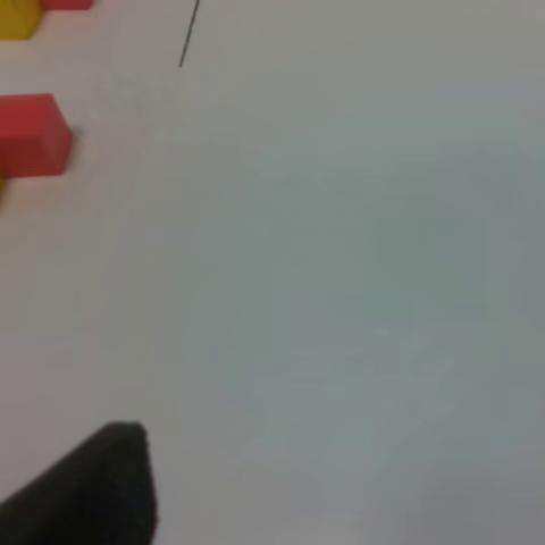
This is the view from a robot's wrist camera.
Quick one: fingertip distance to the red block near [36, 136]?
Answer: 0.42 metres
